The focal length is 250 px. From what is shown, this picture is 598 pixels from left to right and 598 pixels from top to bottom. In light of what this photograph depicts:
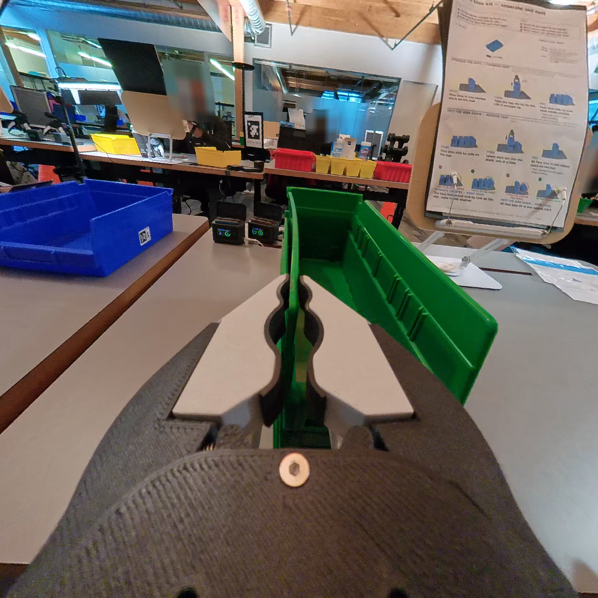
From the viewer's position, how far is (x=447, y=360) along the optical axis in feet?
0.48

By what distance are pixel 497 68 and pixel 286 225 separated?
0.58 meters

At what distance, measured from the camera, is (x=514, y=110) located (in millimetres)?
475

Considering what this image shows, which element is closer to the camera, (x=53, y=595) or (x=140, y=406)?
(x=53, y=595)

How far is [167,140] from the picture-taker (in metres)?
1.77

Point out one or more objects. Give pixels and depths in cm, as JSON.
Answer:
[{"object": "blue tray", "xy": [97, 233], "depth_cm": 39.5}, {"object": "top bin", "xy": [382, 284], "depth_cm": 23.6}, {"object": "picture sheet", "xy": [508, 113], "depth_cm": 47.5}]

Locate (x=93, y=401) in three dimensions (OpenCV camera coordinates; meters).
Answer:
(-0.211, 0.105, 0.257)

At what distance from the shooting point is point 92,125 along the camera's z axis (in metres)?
3.95

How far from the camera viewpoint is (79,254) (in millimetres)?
398

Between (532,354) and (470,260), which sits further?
(470,260)

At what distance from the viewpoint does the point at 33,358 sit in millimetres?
282

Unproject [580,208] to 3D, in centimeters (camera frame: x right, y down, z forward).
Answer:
(230.2, -74.1, 205.5)

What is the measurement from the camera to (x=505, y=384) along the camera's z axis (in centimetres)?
33.9

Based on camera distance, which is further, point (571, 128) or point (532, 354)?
point (571, 128)

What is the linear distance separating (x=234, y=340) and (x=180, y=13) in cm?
764.4

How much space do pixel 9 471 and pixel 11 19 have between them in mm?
9113

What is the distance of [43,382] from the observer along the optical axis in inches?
10.94

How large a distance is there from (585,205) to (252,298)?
314.5 centimetres
